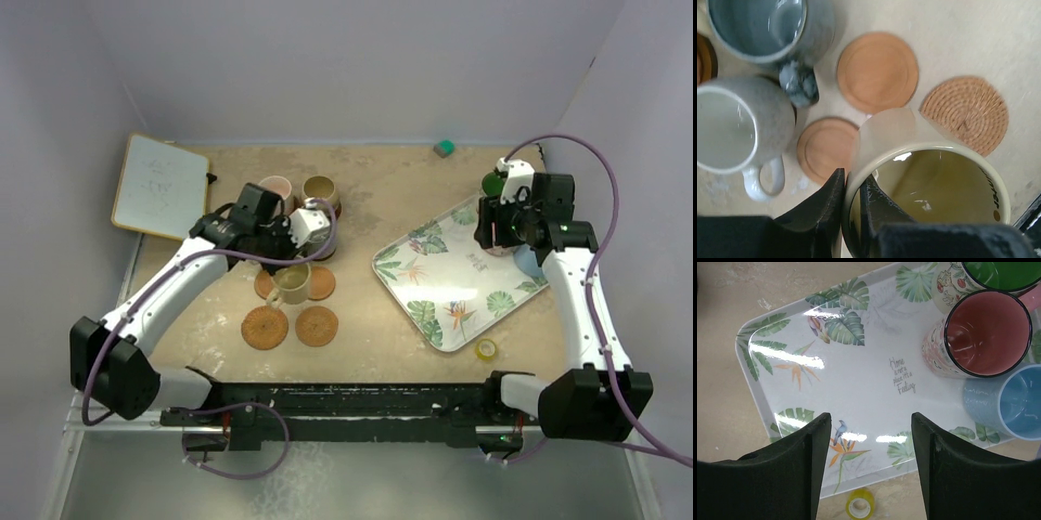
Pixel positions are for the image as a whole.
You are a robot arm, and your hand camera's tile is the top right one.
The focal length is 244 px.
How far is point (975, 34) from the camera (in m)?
0.255
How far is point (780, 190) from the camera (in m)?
0.254
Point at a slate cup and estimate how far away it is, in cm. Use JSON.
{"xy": [767, 16], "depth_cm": 24.8}
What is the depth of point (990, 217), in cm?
13.1
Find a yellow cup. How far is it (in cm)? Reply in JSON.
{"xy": [932, 187], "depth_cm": 18.8}
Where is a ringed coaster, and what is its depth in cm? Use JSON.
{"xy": [826, 148], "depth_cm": 29.5}
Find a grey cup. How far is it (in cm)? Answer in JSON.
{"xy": [727, 125], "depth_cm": 26.2}
